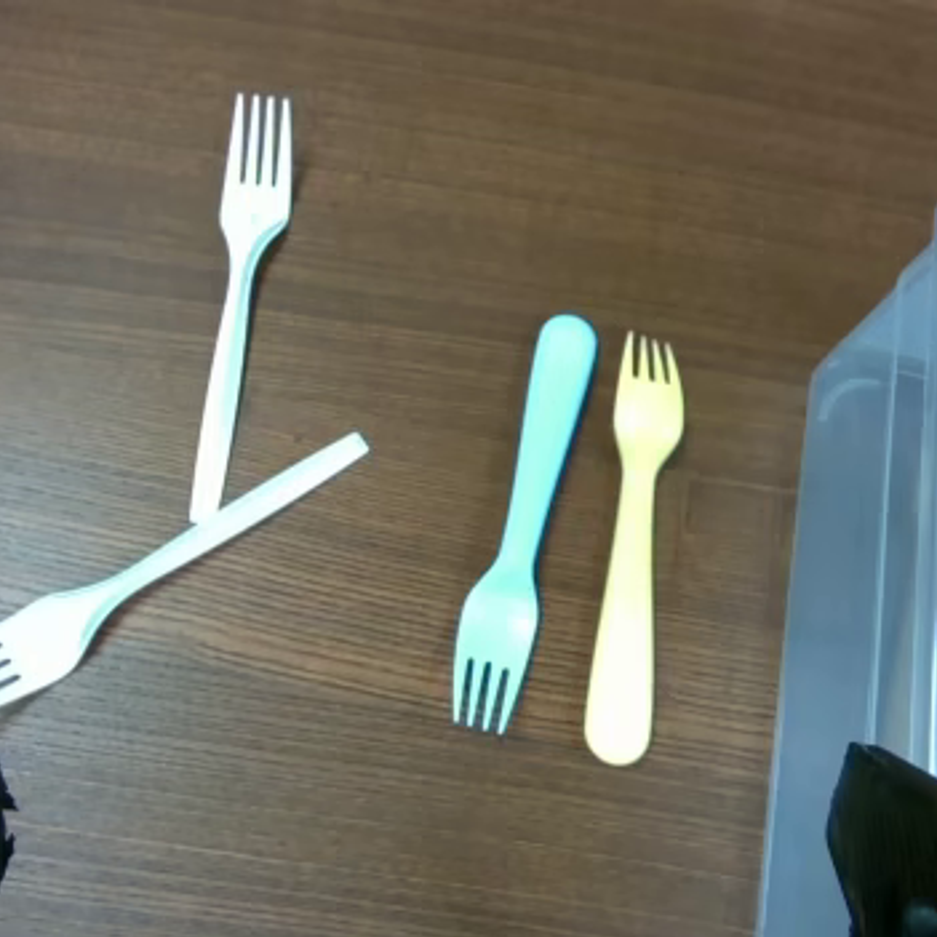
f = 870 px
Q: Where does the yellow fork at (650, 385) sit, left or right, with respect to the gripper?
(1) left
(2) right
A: 2
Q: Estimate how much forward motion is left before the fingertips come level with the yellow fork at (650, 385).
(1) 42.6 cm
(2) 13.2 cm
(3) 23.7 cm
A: 3
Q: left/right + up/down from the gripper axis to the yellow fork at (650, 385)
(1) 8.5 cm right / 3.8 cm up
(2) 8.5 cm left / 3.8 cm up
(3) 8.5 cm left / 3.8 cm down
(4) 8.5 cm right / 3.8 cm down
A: 4
